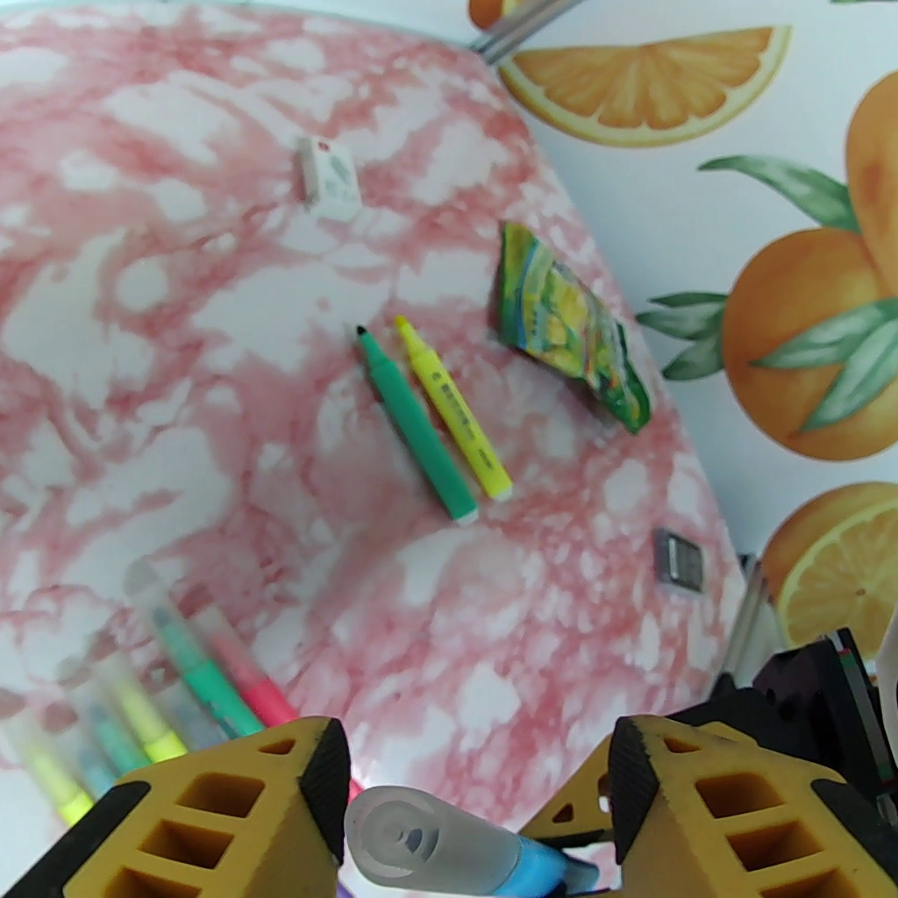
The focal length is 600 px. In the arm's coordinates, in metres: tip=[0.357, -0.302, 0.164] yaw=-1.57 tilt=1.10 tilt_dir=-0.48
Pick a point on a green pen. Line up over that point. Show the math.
Green pen: at (416, 421)
Going straight down, the gripper lands at: (180, 699)
Offset right in the image ≈ 0.108 m
Offset up in the image ≈ 0.152 m
Image right, in the arm's axes = (cos(yaw), sin(yaw)) = (cos(-1.57), sin(-1.57)) = (0.001, -1.000)
Image up, in the arm's axes = (-sin(yaw), cos(yaw)) = (1.000, 0.001)
Move = offset right × image right + offset up × image up = 0.108 × (0.001, -1.000) + 0.152 × (1.000, 0.001) = (0.152, -0.108) m
Goal = tip + move = (0.357, -0.302) + (0.152, -0.108) = (0.509, -0.410) m
Distance to move = √(0.152² + (-0.108)²) = 0.186 m
Lined up before moving (within 0.02 m)? 0.186 ≥ 0.02, so no
